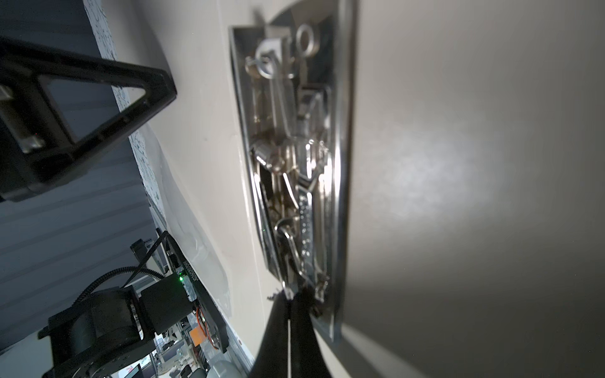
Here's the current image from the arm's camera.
1. Which has the larger depth value, pixel x=324, y=17 or pixel x=66, y=153?
Pixel x=66, y=153.
2. How far is it from pixel x=368, y=364 over to pixel x=77, y=319?
I'd say 13.1 in.
3. Does pixel x=368, y=364 or pixel x=77, y=319 sit farther from the camera?
pixel x=77, y=319
